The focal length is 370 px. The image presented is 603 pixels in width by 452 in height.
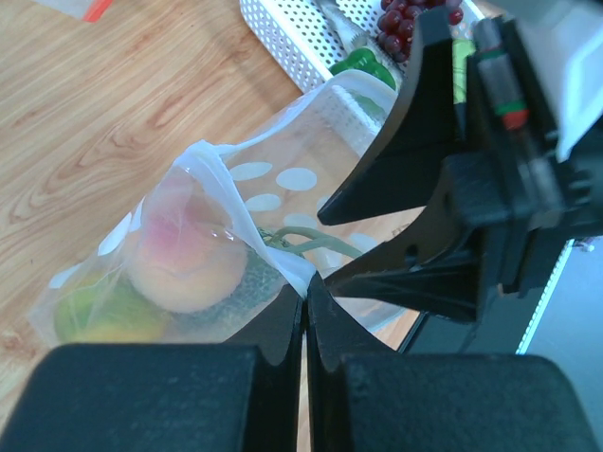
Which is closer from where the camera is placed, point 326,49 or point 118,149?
point 118,149

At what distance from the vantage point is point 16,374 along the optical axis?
12.18 inches

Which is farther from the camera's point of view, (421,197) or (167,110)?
(167,110)

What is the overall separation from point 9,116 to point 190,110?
16.8cm

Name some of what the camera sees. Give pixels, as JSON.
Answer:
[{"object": "green pepper", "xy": [363, 64]}]

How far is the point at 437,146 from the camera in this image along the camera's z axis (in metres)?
0.159

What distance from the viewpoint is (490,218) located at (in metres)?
0.091

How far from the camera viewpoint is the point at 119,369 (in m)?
0.032

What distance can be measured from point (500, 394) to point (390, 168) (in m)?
0.149

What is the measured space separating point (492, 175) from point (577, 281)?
1.707 ft

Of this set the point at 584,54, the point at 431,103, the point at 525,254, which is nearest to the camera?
the point at 584,54

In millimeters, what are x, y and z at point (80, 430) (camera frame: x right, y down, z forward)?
(-17, 16, 29)

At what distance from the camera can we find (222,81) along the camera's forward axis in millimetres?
428

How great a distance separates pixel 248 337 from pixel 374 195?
125 mm

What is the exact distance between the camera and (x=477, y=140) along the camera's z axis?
0.114m

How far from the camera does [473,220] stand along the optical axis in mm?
91

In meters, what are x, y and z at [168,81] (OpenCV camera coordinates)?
(-0.147, -0.159, 0.410)

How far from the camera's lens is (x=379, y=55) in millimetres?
438
